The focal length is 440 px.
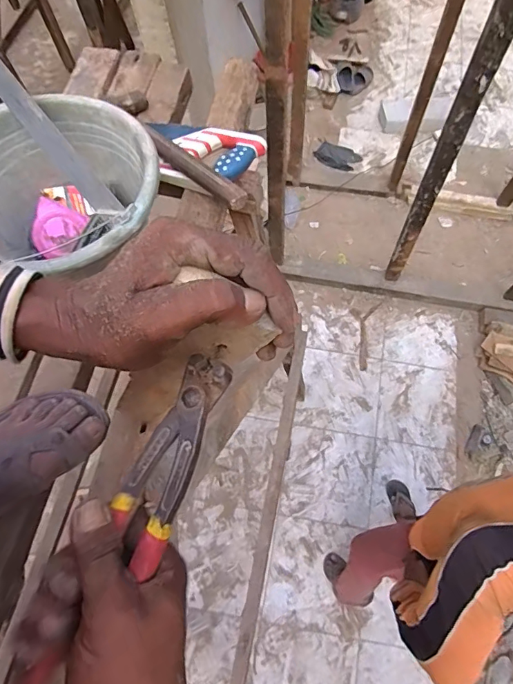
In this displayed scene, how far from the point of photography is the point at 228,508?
1.894 metres

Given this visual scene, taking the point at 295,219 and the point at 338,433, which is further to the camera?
the point at 295,219

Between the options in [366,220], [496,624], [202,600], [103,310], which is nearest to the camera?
[103,310]

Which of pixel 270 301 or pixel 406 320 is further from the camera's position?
pixel 406 320

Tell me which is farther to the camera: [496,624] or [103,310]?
[496,624]

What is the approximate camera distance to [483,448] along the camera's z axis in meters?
1.934

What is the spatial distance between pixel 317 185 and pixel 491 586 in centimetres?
215.9

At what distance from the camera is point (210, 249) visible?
8.75 inches

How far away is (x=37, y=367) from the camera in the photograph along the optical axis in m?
0.588

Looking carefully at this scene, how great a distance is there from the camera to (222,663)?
1682mm

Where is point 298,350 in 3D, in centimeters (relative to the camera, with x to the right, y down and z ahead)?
(14.9, 2.5, 148.7)

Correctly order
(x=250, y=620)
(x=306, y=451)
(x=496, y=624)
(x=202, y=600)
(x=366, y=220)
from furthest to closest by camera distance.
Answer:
(x=366, y=220), (x=306, y=451), (x=202, y=600), (x=250, y=620), (x=496, y=624)

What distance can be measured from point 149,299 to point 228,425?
48.3 cm

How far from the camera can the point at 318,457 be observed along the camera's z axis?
6.394 feet

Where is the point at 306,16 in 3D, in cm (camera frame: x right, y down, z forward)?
(19.6, -125.5, 163.0)

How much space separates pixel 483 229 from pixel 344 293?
34.68 inches

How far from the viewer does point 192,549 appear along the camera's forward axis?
183.2cm

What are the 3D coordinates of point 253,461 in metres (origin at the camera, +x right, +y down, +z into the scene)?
(-0.002, 0.512, 1.949)

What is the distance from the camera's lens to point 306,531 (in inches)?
72.67

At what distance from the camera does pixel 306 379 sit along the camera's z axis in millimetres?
2086

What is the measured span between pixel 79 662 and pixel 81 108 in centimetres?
56.1

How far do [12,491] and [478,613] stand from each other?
28.26 inches

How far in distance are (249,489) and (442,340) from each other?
1.150 meters
